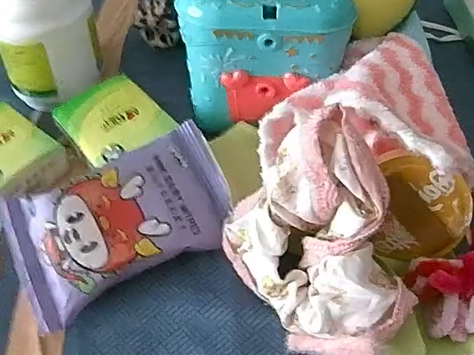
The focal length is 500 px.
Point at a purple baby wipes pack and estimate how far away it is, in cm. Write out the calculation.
Pixel: (160, 200)
Edges: (18, 271), (224, 182)
Apparent size = √((224 - 18)² + (271 - 182)²) = 224 px
Physical size ≈ 9.8 cm
Depth = focal length · physical size / apparent size = 500 · 9.8 / 224 = 21.9 cm
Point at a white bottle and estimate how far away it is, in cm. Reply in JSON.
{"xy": [42, 10], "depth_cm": 22.6}
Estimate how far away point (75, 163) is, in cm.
25.3
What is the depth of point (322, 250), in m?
0.175
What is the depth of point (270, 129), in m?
0.202
